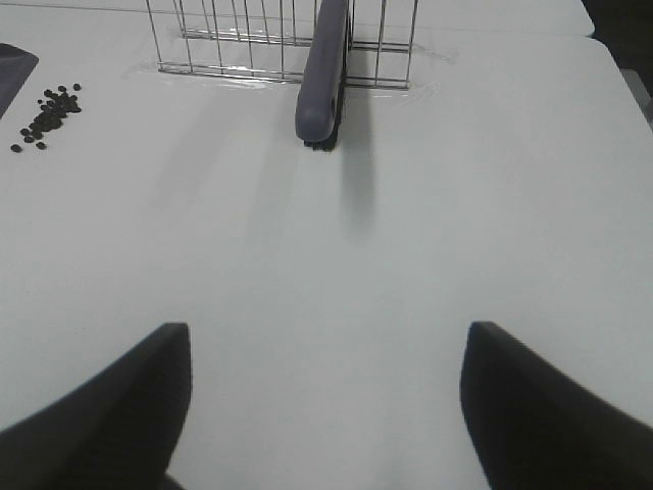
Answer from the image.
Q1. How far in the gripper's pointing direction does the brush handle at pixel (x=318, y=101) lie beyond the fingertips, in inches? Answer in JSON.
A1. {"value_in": 10.7}

